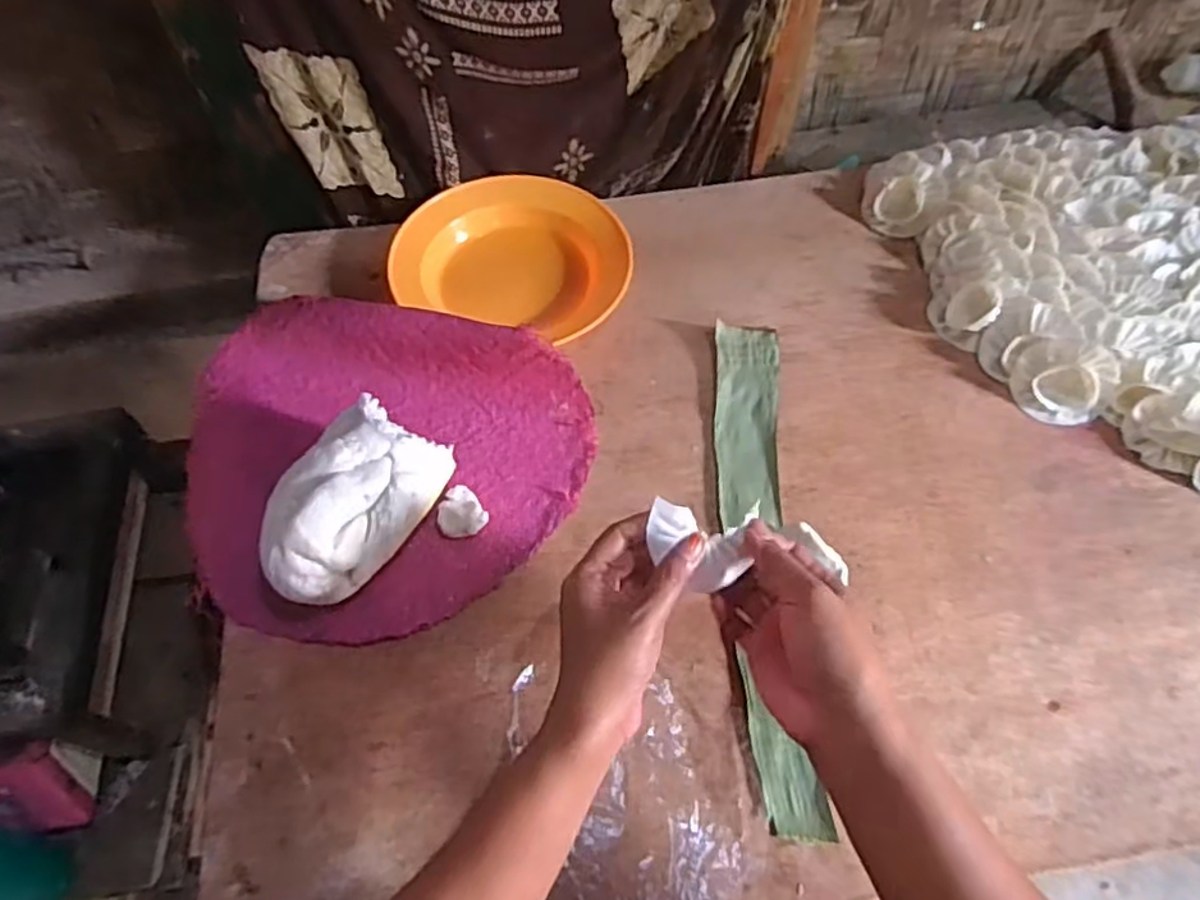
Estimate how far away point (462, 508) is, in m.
0.590
